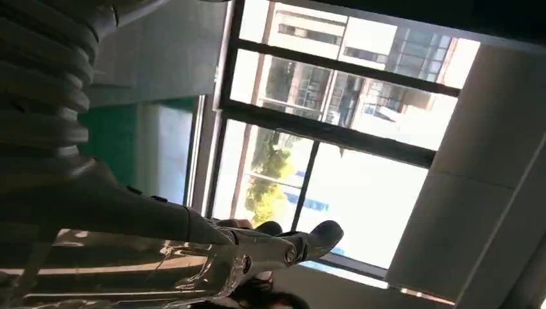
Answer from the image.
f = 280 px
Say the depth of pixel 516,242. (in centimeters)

Roughly 245.0 cm from the viewpoint.

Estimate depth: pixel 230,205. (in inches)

I'd say 122.0 in.

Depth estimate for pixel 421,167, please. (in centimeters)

It's roughly 254.7 cm from the lens.

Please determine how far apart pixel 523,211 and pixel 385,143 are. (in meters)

Best guess: 1.271 m.

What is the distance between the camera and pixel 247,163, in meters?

It's 2.935 m away.

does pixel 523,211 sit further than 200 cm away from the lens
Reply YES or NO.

YES

